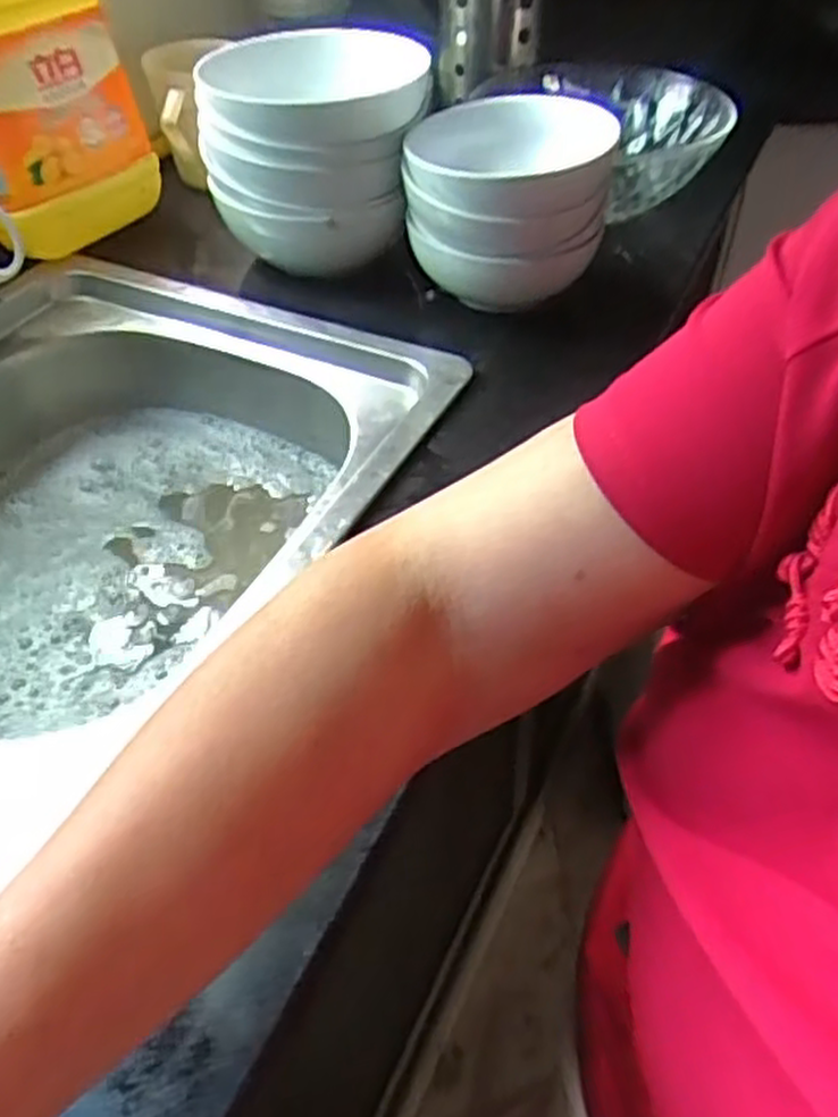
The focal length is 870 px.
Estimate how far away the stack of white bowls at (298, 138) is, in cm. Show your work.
Endpoints: (315, 28), (315, 277)
Actual size ≈ 19.0 cm
Size in pixels = 277 − 28 = 249 px
Distance = focal length × actual size ÷ size in pixels = 870 × 19.0 ÷ 249 = 66.4 cm
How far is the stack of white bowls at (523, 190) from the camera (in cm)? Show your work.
Endpoints: (400, 169), (613, 169)
Actual size ≈ 15.3 cm
Size in pixels = 613 − 400 = 213 px
Distance = focal length × actual size ÷ size in pixels = 870 × 15.3 ÷ 213 = 62.5 cm
